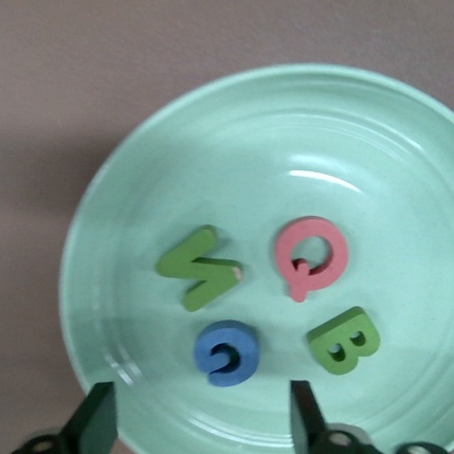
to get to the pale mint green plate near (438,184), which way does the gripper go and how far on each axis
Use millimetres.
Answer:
Right by 100mm; up by 85mm; forward by 19mm
